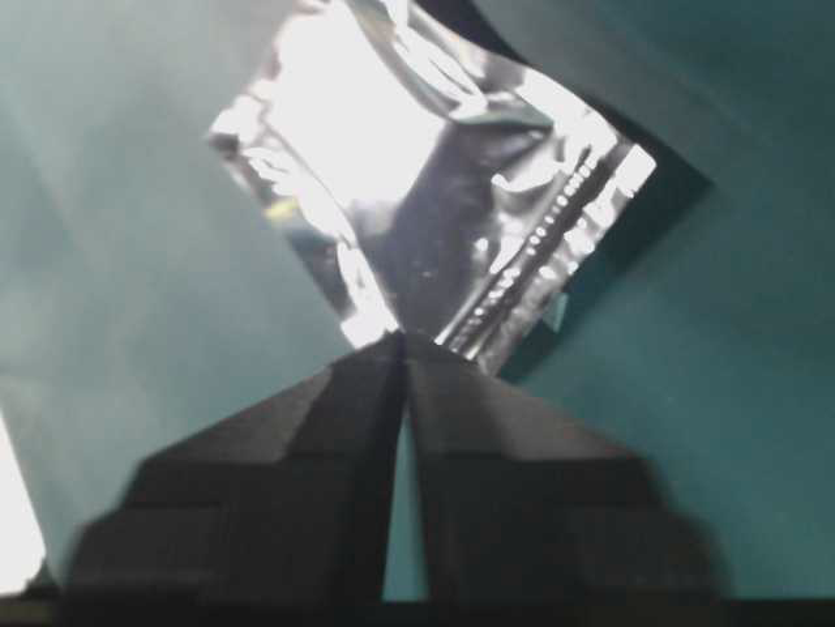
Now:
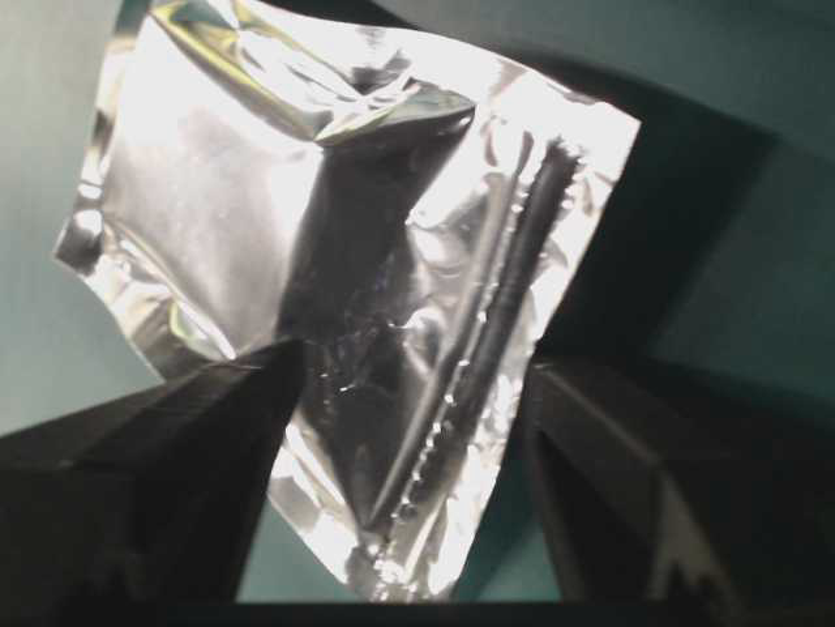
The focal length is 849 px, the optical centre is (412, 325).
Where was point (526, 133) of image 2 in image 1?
[585, 149]
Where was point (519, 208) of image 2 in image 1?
[571, 192]
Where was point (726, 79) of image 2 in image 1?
[695, 145]
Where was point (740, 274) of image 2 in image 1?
[677, 247]
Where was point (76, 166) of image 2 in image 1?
[241, 82]
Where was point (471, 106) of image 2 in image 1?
[552, 123]
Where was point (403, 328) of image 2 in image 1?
[476, 243]
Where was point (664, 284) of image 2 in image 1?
[638, 245]
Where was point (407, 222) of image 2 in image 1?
[496, 180]
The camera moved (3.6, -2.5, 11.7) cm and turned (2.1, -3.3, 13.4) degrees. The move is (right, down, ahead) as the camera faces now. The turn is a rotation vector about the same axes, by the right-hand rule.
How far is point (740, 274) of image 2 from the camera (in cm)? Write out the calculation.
Match in image 1: (677, 247)
Lens distortion: small
Without the rotation = (677, 247) rotated by (-2.1, 3.3, -13.4) degrees = (708, 211)
Shift in y = 211 - 274 = -63 px
Pixels from centre = 211 - 325 = -114 px
Depth = (focal length × move down - pixels from centre × move ahead) / shift = (849 × (-2.5) - (-114) × 11.7) / (-63) = (-2122.5 - (-1333.8)) / (-63) = -788.7 / (-63) = 12.5 cm
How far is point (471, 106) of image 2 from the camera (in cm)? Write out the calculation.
Match in image 1: (552, 123)
Lens distortion: small
Without the rotation = (552, 123) rotated by (-2.1, 3.3, -13.4) degrees = (554, 121)
Shift in x = 554 - 471 = 83 px
Pixels from centre = 554 - 412 = 142 px
Depth = (focal length × move right - pixels from centre × move ahead) / shift = (849 × 3.6 - 142 × 11.7) / 83 = (3056.4 - 1661.4) / 83 = 1395 / 83 = 16.8 cm
